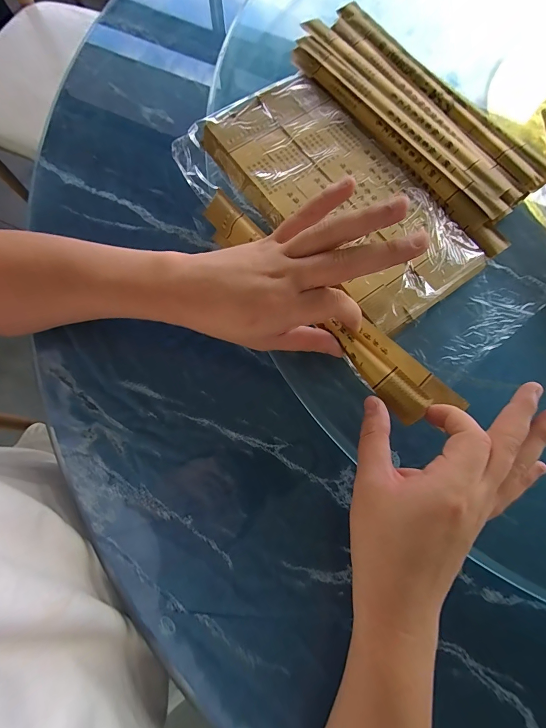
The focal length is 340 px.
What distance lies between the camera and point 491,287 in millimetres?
305

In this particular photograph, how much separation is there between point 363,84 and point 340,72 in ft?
0.089

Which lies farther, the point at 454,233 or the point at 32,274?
the point at 454,233

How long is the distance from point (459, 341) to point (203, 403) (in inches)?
9.33

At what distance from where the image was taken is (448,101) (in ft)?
1.071

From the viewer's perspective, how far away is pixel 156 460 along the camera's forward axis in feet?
1.008

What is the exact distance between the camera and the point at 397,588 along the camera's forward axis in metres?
0.199

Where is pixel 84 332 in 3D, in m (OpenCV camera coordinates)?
(-0.185, -0.031, 0.332)

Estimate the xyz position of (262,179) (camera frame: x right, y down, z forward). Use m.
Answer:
(-0.009, -0.172, 0.314)

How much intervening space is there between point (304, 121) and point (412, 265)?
0.594ft

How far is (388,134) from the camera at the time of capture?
322mm

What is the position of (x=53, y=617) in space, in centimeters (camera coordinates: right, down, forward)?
(-14.6, 16.8, 22.5)

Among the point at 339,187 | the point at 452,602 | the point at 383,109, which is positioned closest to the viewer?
the point at 339,187

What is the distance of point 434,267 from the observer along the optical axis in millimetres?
293

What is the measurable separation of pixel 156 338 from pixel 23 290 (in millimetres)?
111

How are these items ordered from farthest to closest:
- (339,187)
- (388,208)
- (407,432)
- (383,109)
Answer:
(383,109) > (407,432) > (339,187) > (388,208)

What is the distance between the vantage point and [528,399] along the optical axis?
225 mm

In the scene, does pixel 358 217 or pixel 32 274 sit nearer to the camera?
pixel 358 217

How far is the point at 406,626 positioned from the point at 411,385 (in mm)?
149

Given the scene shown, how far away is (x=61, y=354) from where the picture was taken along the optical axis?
1.083 ft

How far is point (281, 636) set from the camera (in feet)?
0.900

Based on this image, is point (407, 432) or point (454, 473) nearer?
point (454, 473)

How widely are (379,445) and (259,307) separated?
125mm
